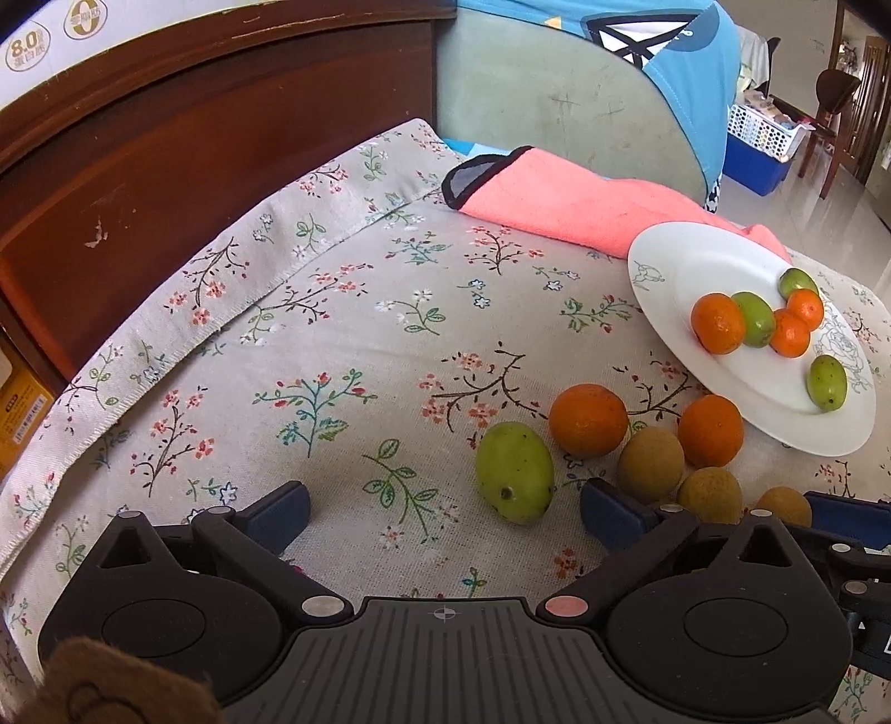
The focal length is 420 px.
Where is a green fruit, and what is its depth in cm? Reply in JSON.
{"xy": [515, 468], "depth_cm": 13.7}
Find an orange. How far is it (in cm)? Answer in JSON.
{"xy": [589, 418], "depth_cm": 14.8}
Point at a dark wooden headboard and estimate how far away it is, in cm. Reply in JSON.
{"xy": [140, 152], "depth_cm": 15.5}
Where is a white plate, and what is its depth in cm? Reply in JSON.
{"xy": [679, 262], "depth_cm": 24.0}
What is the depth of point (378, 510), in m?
0.150
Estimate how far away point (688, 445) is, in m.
0.152
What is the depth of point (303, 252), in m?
0.256
